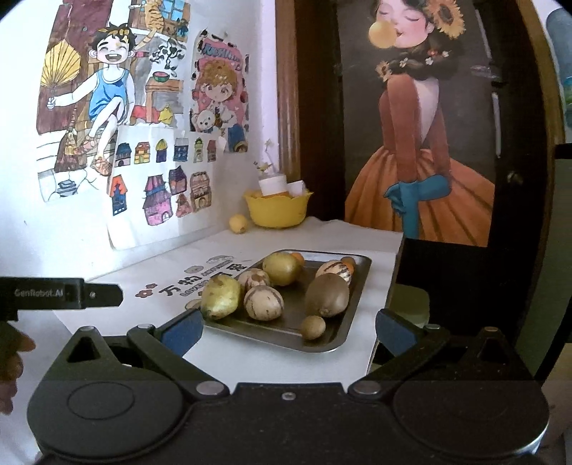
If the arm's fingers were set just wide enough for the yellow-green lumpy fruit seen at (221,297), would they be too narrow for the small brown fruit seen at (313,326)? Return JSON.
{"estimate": "no"}
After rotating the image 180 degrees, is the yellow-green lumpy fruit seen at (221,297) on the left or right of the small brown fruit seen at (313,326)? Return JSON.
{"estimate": "right"}
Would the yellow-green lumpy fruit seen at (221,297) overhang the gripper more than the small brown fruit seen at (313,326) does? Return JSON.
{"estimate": "yes"}
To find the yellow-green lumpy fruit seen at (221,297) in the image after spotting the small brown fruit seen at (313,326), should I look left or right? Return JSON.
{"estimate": "left"}
